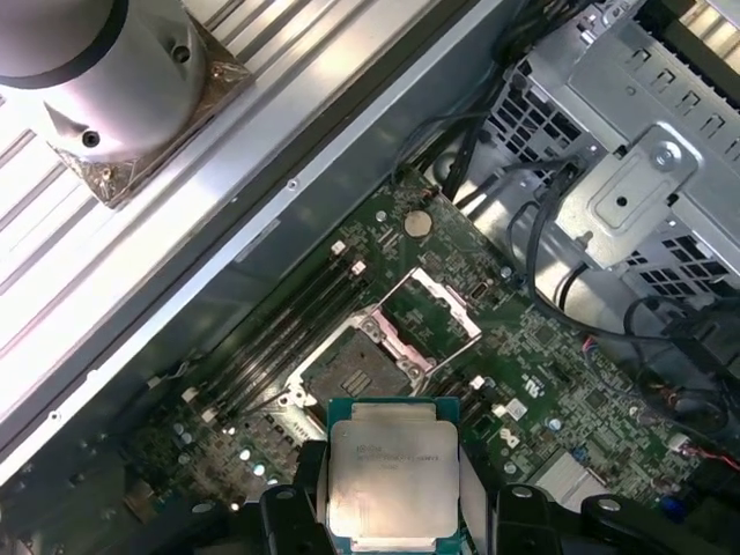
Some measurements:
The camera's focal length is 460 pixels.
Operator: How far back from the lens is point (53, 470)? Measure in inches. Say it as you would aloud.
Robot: nine inches
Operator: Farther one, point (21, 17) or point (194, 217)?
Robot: point (194, 217)
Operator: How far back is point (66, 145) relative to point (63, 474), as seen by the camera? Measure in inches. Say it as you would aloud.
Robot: four inches
